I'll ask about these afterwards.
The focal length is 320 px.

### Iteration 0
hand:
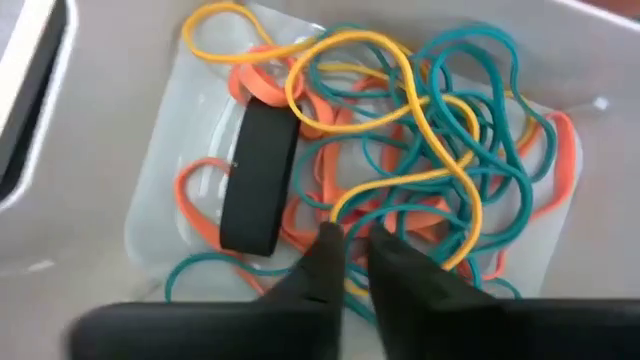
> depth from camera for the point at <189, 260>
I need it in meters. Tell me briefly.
Looks like 0.136 meters.
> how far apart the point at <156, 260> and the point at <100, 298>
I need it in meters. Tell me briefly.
Looks like 0.023 meters.
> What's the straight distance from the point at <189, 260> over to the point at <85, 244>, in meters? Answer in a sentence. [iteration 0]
I'd say 0.037 meters.

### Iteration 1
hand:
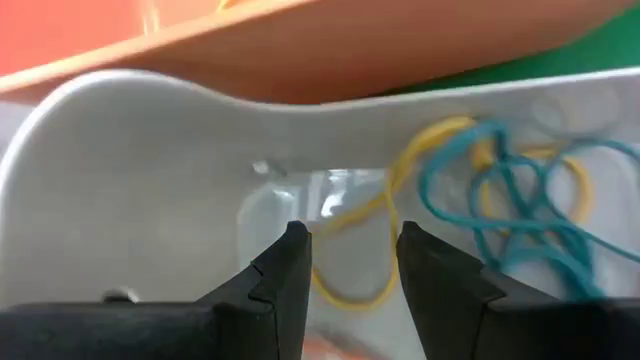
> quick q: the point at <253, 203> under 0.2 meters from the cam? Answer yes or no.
yes

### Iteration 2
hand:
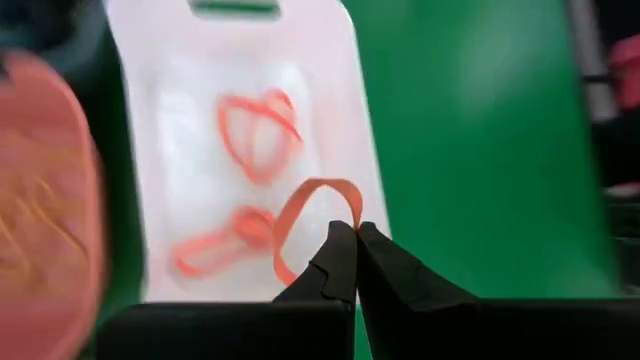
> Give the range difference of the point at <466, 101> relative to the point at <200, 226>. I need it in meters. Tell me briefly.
by 0.121 meters
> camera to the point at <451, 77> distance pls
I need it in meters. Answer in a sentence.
I'd say 0.346 meters.

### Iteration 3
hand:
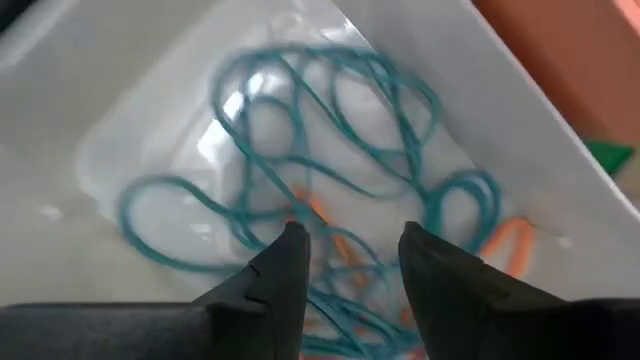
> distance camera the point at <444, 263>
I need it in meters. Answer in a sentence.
The point at <444, 263> sits about 0.073 meters away.

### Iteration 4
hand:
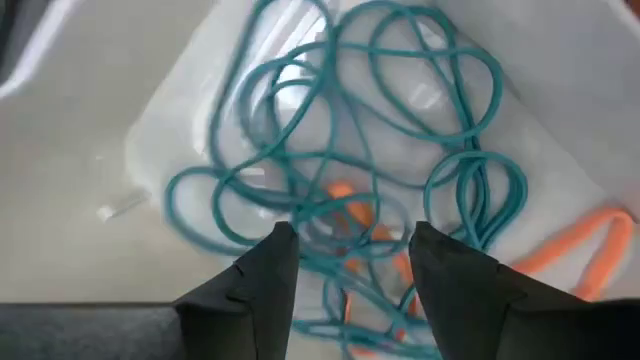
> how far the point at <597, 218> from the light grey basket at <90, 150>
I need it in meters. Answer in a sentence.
They're about 0.190 meters apart.
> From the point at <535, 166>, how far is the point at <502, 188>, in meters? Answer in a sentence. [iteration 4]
I'd say 0.013 meters.

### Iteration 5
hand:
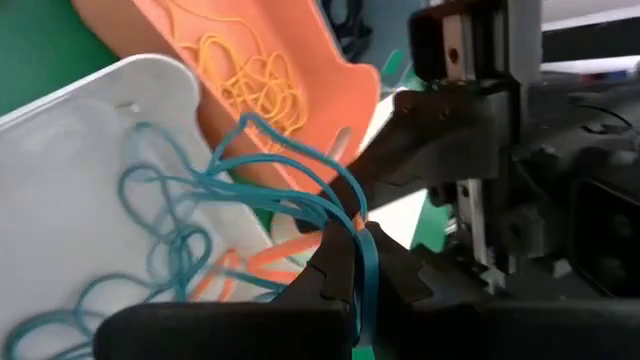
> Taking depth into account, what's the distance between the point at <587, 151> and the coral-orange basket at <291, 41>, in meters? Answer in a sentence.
It's about 0.230 meters.
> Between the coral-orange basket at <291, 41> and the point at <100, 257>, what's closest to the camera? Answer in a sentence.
The point at <100, 257> is closer to the camera.
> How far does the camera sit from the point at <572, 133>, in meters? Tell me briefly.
0.137 meters, roughly.
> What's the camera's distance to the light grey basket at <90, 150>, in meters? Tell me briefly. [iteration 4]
Looks like 0.124 meters.
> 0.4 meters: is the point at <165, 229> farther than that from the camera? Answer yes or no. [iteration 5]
no
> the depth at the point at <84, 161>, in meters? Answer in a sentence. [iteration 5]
The depth is 0.177 meters.
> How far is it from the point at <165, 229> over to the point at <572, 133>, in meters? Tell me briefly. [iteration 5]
Looks like 0.232 meters.
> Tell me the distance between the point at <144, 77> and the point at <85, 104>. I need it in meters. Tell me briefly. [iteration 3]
Somewhere around 0.023 meters.
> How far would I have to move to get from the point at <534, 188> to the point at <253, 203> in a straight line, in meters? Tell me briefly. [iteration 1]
About 0.098 meters, straight-line.
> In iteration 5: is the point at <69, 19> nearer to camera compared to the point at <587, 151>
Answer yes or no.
no
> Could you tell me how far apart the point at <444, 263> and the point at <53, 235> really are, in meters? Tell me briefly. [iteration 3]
Roughly 0.145 meters in a straight line.
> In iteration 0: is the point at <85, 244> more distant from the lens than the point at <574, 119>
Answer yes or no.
no
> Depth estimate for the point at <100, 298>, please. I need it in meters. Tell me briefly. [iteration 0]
Maybe 0.122 meters.
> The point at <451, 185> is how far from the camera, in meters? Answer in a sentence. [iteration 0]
I'd say 0.128 meters.
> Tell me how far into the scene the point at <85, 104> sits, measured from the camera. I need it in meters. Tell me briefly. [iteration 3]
Maybe 0.120 meters.
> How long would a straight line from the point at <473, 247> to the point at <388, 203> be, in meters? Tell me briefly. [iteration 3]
About 0.045 meters.
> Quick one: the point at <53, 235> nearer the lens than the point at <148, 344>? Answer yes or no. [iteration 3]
no
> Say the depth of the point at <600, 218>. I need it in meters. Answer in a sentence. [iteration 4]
I'd say 0.115 meters.
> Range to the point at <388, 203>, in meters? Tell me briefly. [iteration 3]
Somewhere near 0.140 meters.
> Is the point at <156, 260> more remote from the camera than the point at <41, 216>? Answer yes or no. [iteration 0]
yes
